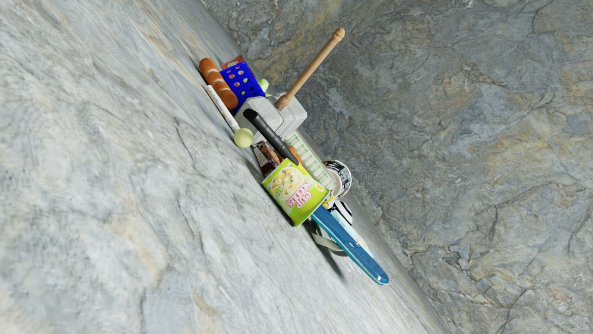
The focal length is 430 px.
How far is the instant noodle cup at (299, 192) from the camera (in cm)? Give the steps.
Edges: (273, 170), (314, 211)
True span parallel to the image plane ~ 11.3 cm
Apparent span = sqrt((314 - 273)**2 + (211 - 170)**2) = 58 px
Distance from the camera = focal length * true span / apparent span = 430 * 11.3 / 58 = 83.8 cm
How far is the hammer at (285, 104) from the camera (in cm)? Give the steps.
Edges: (235, 119), (344, 33)
True span parallel to the image plane ~ 30.9 cm
Apparent span = sqrt((344 - 235)**2 + (119 - 33)**2) = 139 px
Distance from the camera = focal length * true span / apparent span = 430 * 30.9 / 139 = 95.6 cm
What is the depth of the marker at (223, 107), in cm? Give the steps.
Edges: (206, 85), (237, 130)
True span parallel to the image plane ~ 11.9 cm
Apparent span = sqrt((237 - 206)**2 + (130 - 85)**2) = 55 px
Distance from the camera = focal length * true span / apparent span = 430 * 11.9 / 55 = 93.0 cm
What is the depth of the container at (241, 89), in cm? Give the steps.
Edges: (221, 70), (241, 106)
True span parallel to the image plane ~ 10.4 cm
Apparent span = sqrt((241 - 221)**2 + (106 - 70)**2) = 41 px
Distance from the camera = focal length * true span / apparent span = 430 * 10.4 / 41 = 109.1 cm
